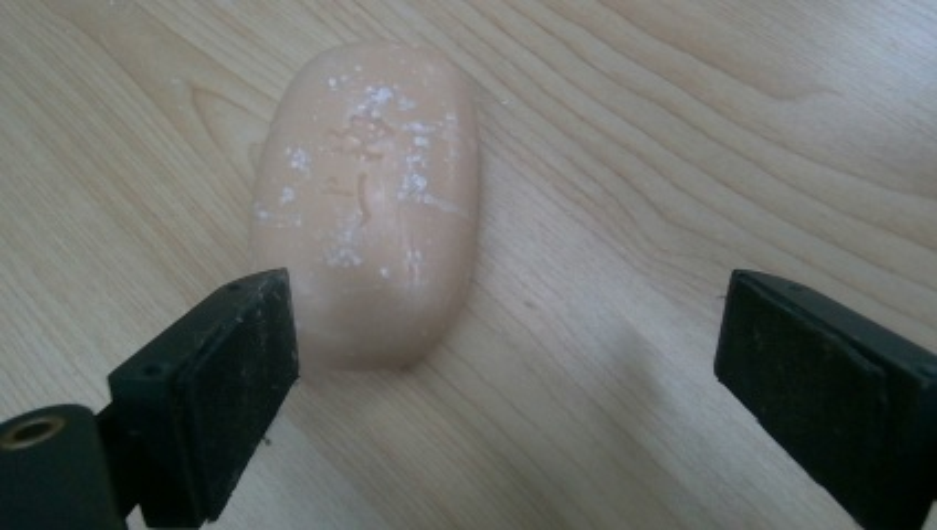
Q1. Sanity check: how long is the pale oval soap bar really in mm? Digits only.
A1. 83

Q2. Give me the depth of the pale oval soap bar. (in mm) Digits only.
A2. 113

Q3. 90 mm: is the pale oval soap bar wider than that? Answer yes or no.
A3. no

